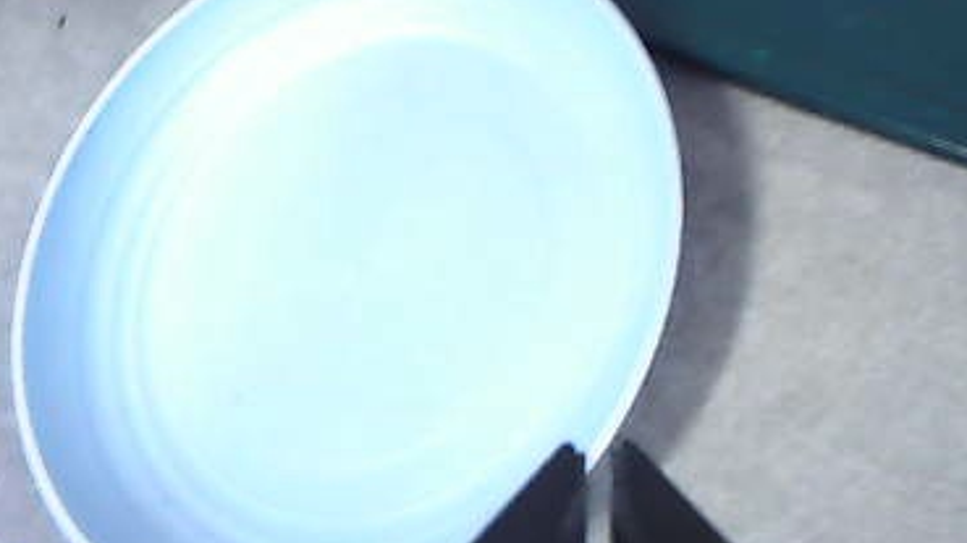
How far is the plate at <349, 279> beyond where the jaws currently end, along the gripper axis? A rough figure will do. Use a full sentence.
Along the tool axis, the plate at <349, 279> sits beyond the tool tip by 8 inches.
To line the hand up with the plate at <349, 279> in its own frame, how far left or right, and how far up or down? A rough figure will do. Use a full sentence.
The alignment correction needed for the plate at <349, 279> in the gripper's frame is 3 inches left and 3 inches down.
